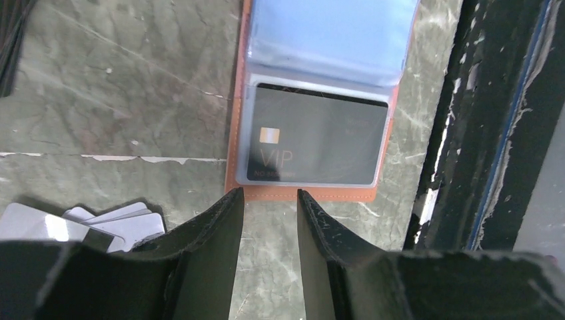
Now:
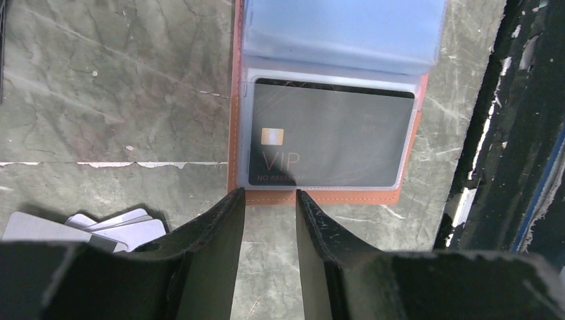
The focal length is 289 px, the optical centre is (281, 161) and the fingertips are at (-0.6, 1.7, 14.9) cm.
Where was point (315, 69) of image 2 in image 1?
[307, 77]
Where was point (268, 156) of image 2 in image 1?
[265, 153]
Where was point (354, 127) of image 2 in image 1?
[339, 131]
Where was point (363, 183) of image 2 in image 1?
[345, 181]
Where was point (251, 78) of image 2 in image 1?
[253, 82]
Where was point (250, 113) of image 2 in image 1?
[250, 114]
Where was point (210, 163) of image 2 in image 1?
[209, 159]
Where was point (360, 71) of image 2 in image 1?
[345, 81]
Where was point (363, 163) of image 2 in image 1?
[346, 162]
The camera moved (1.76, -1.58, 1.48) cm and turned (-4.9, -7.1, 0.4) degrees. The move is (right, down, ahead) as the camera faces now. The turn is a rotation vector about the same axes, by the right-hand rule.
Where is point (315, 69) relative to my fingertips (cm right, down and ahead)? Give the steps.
Match in image 1: (307, 77)
Lens distortion: small
Without the rotation = (307, 77) rotated by (4.9, 7.1, -0.4) degrees = (344, 47)
Shift in x = 344 - 315 = 29 px
Pixels from centre = 344 - 281 = 63 px
Depth = (focal length · move right - pixels from centre · move ahead) / shift = (289 · 1.76 - 63 · 1.48) / 29 = (508.64 - 93.24) / 29 = 415.4 / 29 = 14.3 cm
Right of the camera = (x - centre x) · depth / focal length = (315 - 281) · 14.3 / 289 = 1.7 cm
Down from the camera = (y - centre y) · depth / focal length = (69 - 161) · 14.3 / 289 = -4.6 cm
From the fingertips = (right, down, depth) - fingertips = (1.7, -4.6, 14.3) - (-0.6, 1.7, 14.9) = (2.3, -6.3, -0.6) cm
Between the fingers? no
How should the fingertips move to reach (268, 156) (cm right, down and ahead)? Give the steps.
Match in image 1: (265, 153)
Lens distortion: small
Without the rotation = (265, 153) rotated by (4.9, 7.1, -0.4) degrees = (301, 128)
Shift in x = 301 - 268 = 33 px
Pixels from centre = 301 - 281 = 20 px
Depth = (focal length · move right - pixels from centre · move ahead) / shift = (289 · 1.76 - 20 · 1.48) / 33 = (508.64 - 29.6) / 33 = 479.04 / 33 = 14.5 cm
Right of the camera = (x - centre x) · depth / focal length = (268 - 281) · 14.5 / 289 = -0.7 cm
Down from the camera = (y - centre y) · depth / focal length = (156 - 161) · 14.5 / 289 = -0.3 cm
From the fingertips = (right, down, depth) - fingertips = (-0.7, -0.3, 14.5) - (-0.6, 1.7, 14.9) = (-0.1, -2.0, -0.4) cm
Between the fingers? maybe
